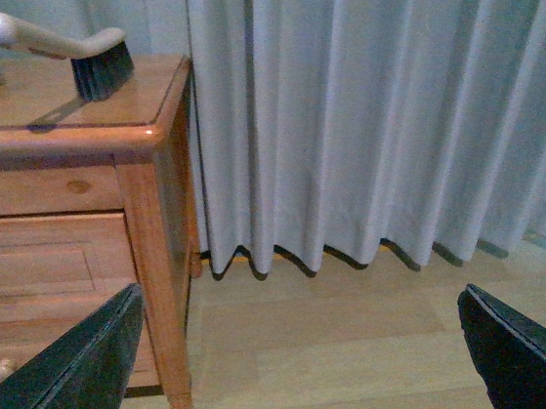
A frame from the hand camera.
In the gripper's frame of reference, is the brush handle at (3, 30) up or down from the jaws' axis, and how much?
42 millimetres up

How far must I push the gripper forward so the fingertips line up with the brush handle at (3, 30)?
245 millimetres

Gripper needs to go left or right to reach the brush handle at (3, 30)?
Left

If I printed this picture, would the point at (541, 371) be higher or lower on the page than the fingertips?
Lower

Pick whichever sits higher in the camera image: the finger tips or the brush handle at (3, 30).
The brush handle at (3, 30)

